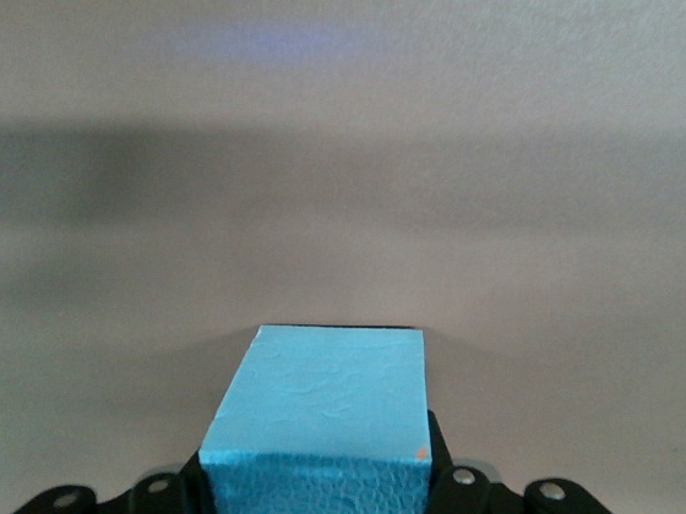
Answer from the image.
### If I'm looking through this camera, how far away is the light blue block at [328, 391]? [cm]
approx. 14.2 centimetres

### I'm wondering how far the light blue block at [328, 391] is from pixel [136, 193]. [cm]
approx. 8.8 centimetres

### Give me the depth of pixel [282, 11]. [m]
approx. 0.134 metres

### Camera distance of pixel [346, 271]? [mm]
approx. 164 millimetres

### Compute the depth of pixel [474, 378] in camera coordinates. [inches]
approx. 7.1 inches

